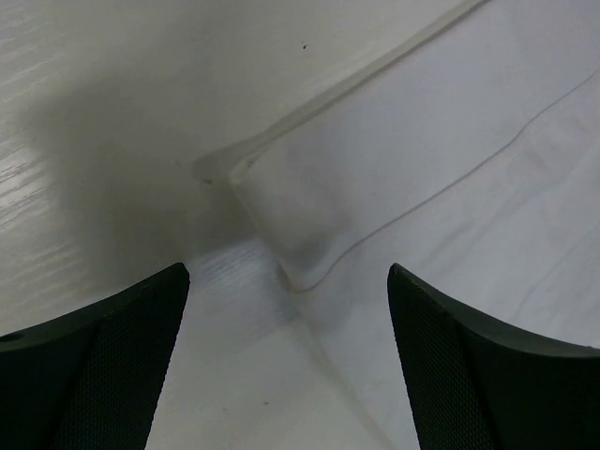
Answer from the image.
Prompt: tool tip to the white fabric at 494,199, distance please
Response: 13.6 cm

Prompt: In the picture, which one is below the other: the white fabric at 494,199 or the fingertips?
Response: the fingertips

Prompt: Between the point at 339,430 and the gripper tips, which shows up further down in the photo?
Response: the point at 339,430

